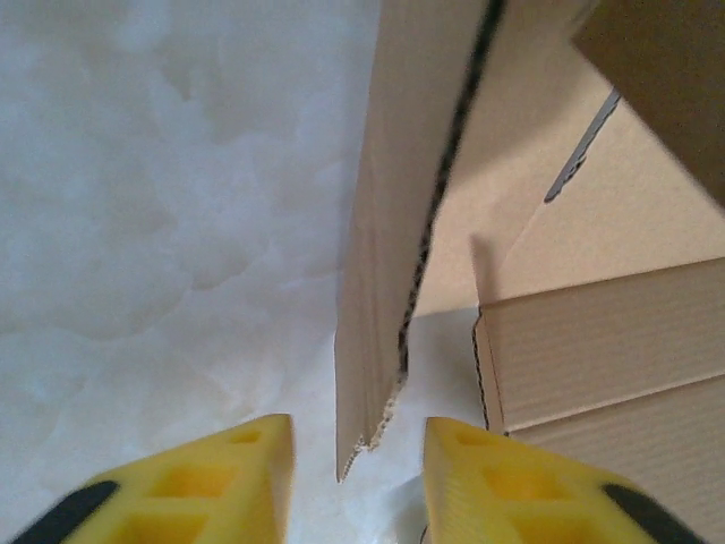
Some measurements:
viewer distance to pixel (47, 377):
13.5 cm
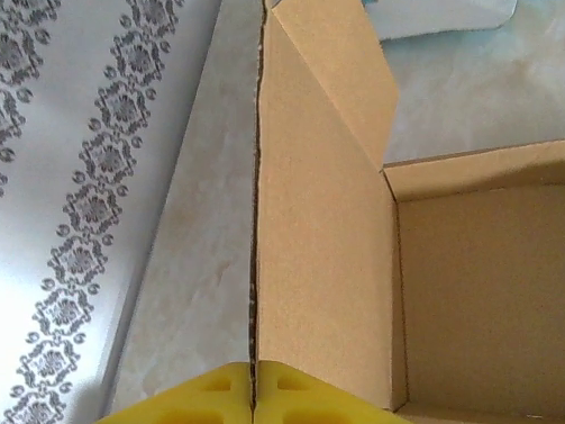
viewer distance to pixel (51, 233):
44.9 cm
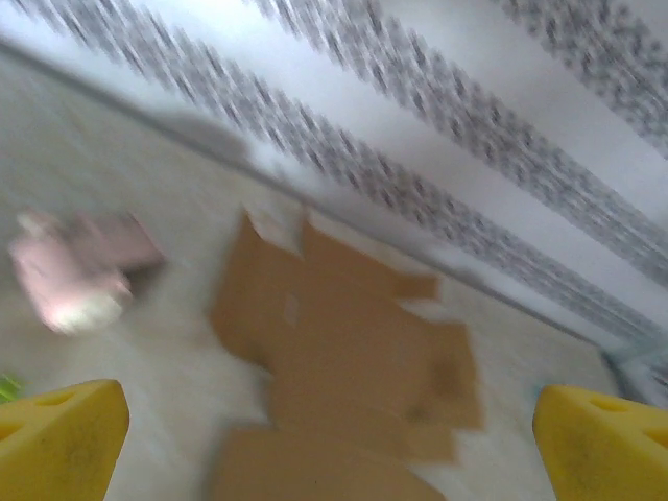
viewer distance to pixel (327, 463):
36.0 cm
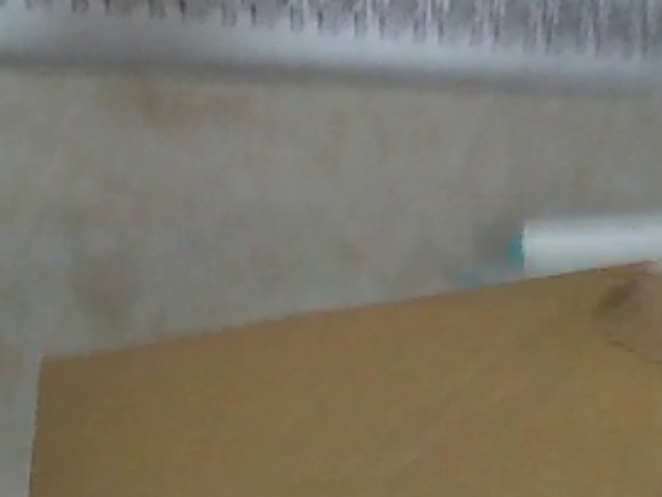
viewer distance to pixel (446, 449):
17.8 cm
